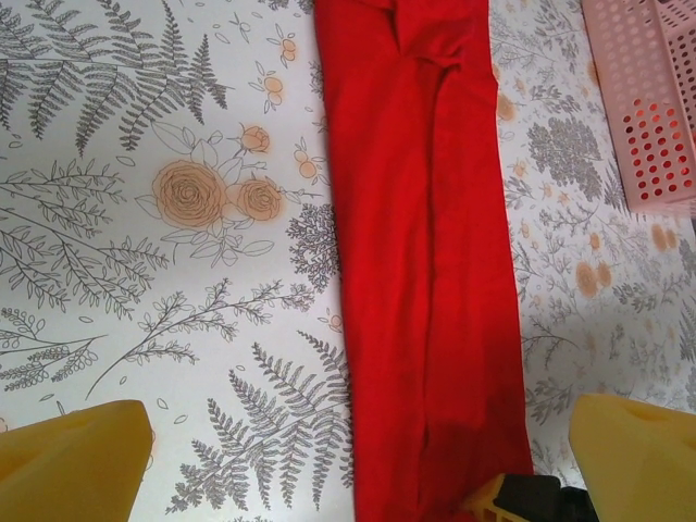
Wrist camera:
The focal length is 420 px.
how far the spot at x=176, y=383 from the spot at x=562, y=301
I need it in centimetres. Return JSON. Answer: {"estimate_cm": 36.2}
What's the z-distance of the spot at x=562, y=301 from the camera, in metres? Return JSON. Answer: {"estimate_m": 0.418}
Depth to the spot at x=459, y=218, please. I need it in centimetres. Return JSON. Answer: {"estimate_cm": 34.1}
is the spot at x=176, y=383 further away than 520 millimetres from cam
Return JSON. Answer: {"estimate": false}
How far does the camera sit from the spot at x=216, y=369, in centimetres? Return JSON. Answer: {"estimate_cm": 22.8}
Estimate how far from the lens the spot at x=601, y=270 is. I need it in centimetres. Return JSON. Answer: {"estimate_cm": 47.2}
